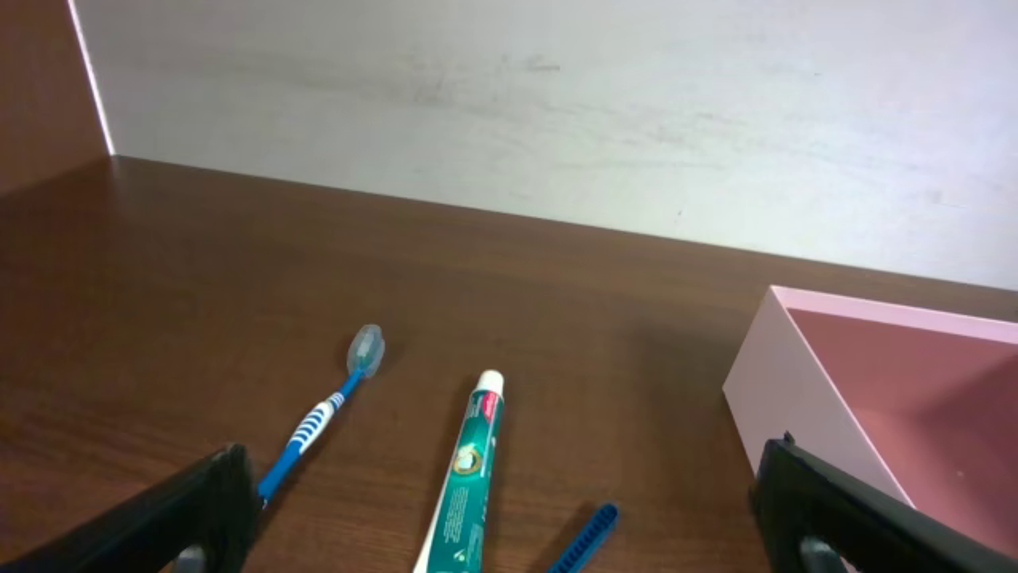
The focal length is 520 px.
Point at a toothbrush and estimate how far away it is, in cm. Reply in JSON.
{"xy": [366, 350], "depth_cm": 34.9}
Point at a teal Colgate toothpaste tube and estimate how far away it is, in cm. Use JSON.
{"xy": [454, 541], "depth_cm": 24.6}
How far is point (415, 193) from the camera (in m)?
0.629
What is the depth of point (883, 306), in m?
0.344
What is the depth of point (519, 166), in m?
0.599
